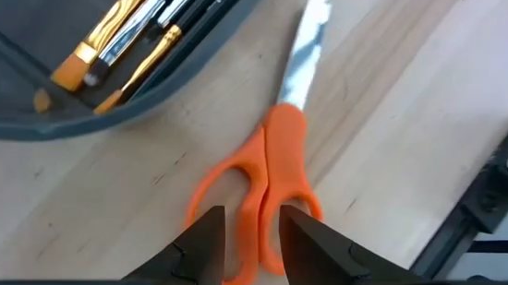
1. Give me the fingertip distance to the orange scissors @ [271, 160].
Approx. 2.3 cm.
